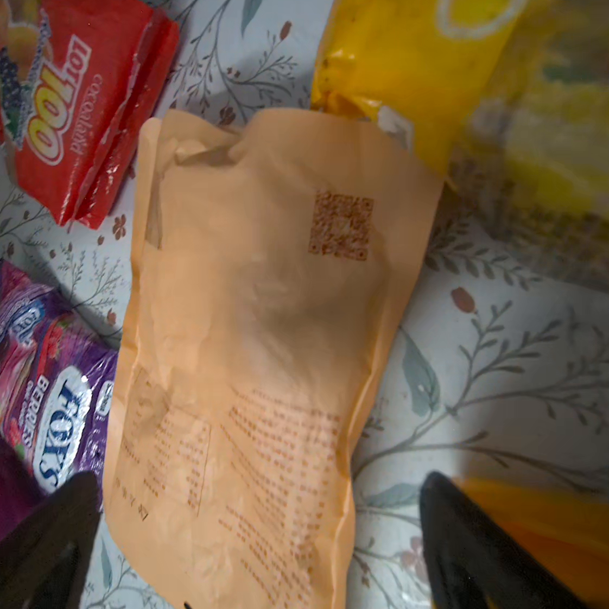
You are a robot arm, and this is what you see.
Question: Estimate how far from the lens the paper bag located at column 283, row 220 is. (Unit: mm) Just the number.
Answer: 129

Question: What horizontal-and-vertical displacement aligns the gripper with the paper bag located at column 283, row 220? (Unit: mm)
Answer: right by 10, up by 48

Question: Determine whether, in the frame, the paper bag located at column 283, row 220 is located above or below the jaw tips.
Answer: above

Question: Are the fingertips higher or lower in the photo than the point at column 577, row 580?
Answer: higher

